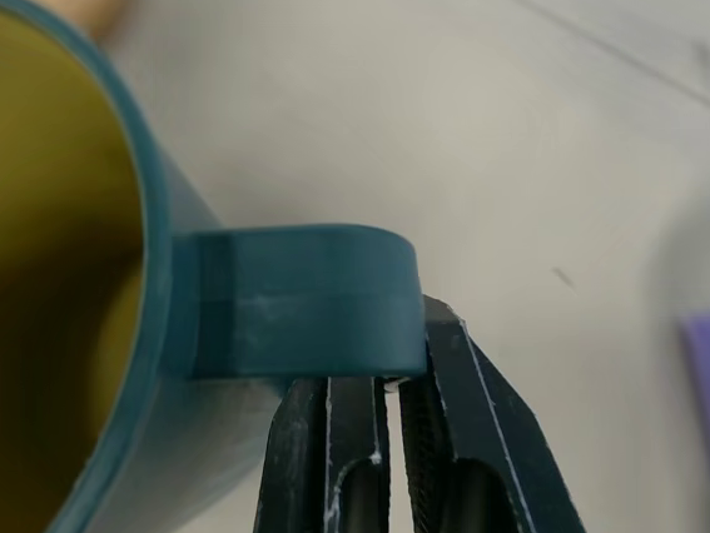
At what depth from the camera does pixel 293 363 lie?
2.44 inches

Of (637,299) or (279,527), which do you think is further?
(637,299)

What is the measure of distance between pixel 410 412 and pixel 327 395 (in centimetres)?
1.7

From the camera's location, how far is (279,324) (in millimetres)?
62

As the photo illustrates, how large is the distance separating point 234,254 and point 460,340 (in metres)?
0.037

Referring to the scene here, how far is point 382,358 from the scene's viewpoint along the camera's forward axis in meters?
0.064

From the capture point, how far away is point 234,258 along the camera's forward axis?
64 mm

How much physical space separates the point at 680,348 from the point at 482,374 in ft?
0.438

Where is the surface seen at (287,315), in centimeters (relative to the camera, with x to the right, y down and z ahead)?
(-0.9, 0.6, 6.3)

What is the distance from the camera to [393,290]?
0.066m

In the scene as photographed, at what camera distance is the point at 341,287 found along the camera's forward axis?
0.207ft

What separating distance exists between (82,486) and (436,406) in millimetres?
43

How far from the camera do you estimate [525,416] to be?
6.7cm

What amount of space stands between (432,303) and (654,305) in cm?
12.2

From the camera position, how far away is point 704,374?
0.552 ft

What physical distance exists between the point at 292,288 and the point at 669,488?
15.4 cm

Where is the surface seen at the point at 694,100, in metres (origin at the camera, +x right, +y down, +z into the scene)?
(0.134, -0.065, 0.198)

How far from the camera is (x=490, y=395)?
0.069m

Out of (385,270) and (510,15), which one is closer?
(385,270)

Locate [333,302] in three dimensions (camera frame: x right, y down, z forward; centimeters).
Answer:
(-0.3, 0.4, 6.3)
